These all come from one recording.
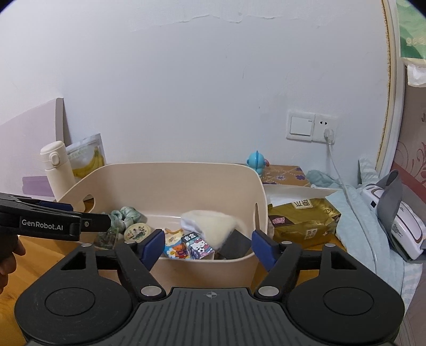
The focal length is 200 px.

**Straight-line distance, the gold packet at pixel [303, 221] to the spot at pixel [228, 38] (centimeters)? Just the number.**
49.6

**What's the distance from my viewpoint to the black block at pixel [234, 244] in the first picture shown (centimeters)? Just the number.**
25.3

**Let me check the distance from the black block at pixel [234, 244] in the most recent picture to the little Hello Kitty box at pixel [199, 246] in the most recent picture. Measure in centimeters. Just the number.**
4.9

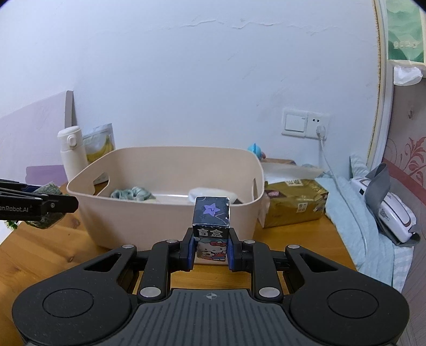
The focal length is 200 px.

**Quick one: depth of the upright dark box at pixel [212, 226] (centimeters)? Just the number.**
10.9

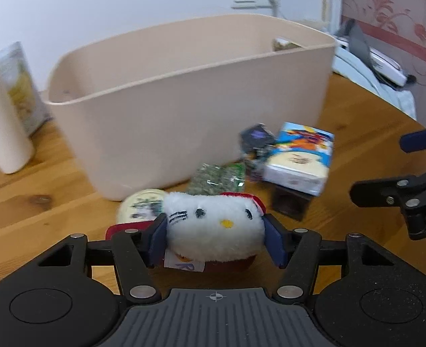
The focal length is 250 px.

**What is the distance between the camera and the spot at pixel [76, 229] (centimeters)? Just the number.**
21.2

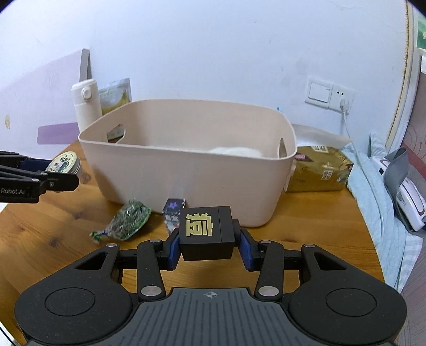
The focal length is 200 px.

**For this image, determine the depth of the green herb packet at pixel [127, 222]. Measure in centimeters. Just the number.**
23.8

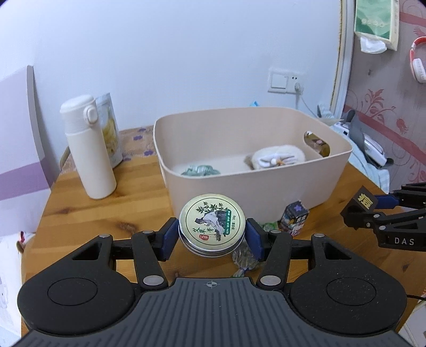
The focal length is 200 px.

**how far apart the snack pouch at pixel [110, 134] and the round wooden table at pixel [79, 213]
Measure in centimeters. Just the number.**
18.4

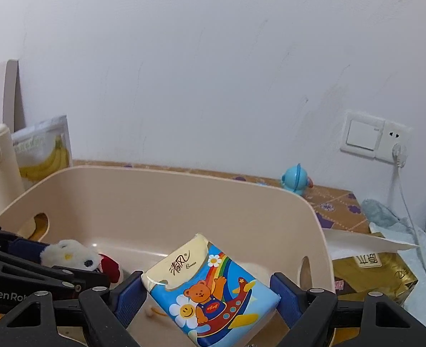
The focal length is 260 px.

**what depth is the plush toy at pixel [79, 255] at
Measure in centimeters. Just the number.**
18.0

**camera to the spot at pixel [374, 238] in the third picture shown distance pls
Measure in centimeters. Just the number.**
18.5

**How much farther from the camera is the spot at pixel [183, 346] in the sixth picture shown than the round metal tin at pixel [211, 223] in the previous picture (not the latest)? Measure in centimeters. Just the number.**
7.8

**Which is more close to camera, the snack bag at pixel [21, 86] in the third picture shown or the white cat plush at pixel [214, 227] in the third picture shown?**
white cat plush

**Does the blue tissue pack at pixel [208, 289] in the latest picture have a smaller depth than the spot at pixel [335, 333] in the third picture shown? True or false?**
false

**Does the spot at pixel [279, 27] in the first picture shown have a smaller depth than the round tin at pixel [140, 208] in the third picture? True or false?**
false

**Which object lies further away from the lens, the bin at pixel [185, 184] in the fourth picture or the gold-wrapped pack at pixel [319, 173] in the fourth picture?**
gold-wrapped pack

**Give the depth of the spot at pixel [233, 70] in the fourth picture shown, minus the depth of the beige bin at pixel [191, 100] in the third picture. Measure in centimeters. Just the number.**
35.9

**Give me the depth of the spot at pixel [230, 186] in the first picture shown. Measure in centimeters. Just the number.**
33.9

